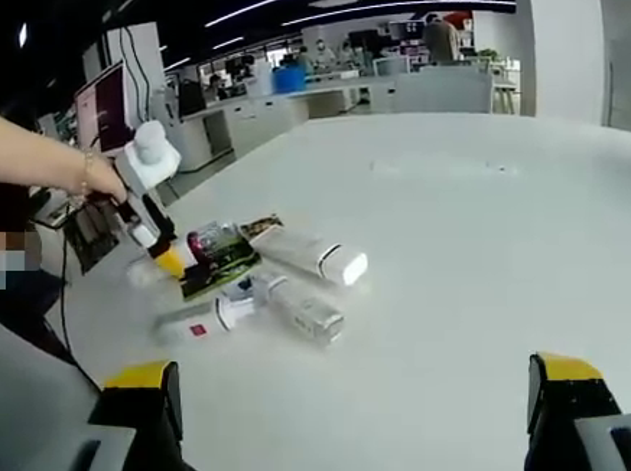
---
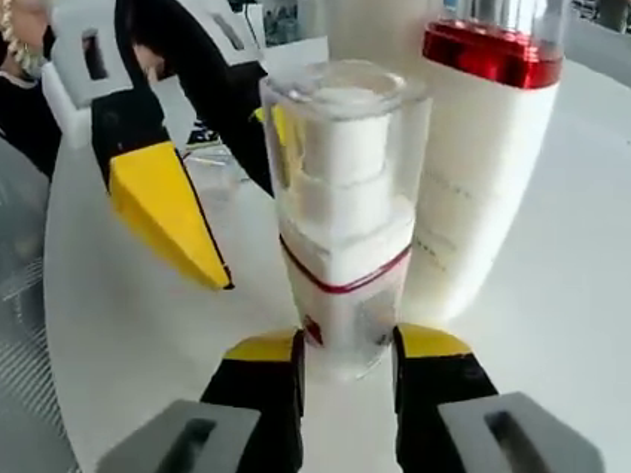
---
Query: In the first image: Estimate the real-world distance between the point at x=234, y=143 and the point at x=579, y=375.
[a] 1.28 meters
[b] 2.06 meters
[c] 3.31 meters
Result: [c]
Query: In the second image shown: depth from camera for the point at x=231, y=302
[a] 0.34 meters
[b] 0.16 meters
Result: [b]
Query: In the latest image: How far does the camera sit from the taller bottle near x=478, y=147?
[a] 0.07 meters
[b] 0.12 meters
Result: [a]
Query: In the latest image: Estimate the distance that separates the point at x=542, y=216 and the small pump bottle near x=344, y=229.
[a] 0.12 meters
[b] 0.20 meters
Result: [b]
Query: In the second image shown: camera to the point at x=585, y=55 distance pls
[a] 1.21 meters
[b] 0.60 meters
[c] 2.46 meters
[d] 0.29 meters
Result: [b]
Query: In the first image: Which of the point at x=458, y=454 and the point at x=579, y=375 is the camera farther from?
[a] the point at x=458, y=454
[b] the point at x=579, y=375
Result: [a]
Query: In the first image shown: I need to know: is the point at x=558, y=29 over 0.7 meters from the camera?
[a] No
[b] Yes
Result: [b]
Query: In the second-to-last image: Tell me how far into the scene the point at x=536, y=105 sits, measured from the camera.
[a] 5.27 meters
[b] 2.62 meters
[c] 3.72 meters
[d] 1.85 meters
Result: [d]
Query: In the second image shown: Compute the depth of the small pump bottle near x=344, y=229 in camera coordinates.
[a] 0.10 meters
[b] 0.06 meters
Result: [b]
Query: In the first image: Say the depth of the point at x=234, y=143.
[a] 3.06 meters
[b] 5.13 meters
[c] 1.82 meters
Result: [a]
